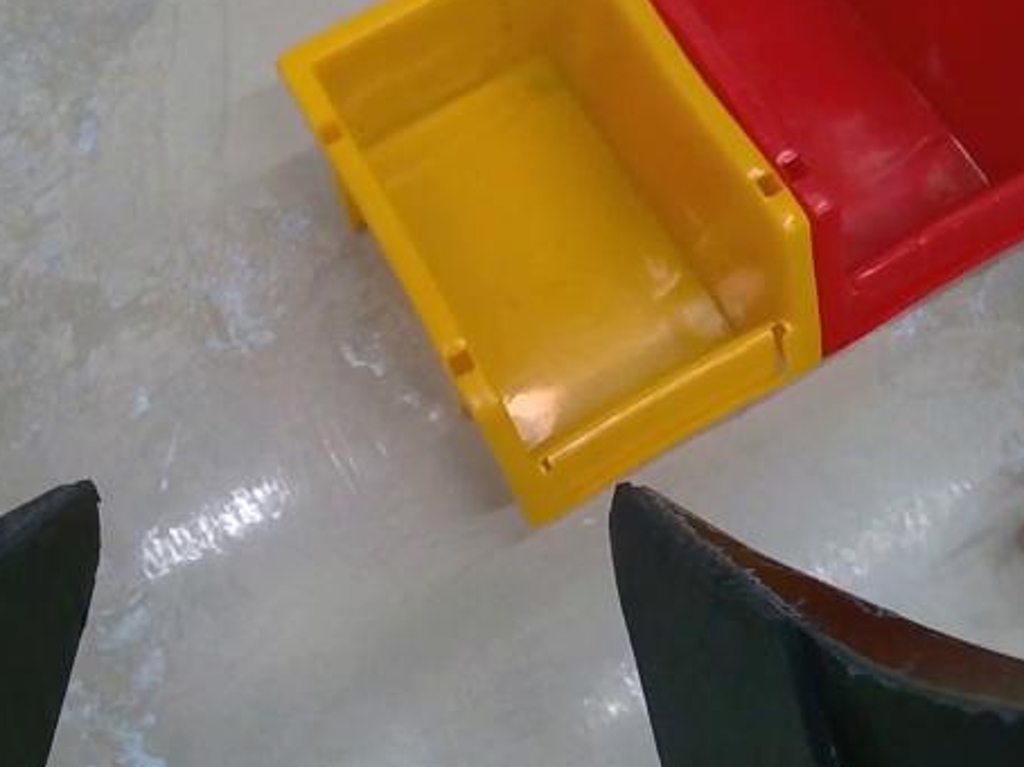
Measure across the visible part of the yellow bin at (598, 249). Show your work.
Real span ≈ 11.8 cm
Opposite edges: (408, 293), (722, 107)
Apparent span = √((722 − 408)² + (293 − 107)²) = 365 px
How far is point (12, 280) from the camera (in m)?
0.368
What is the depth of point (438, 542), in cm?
34.5
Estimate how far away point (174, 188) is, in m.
0.372
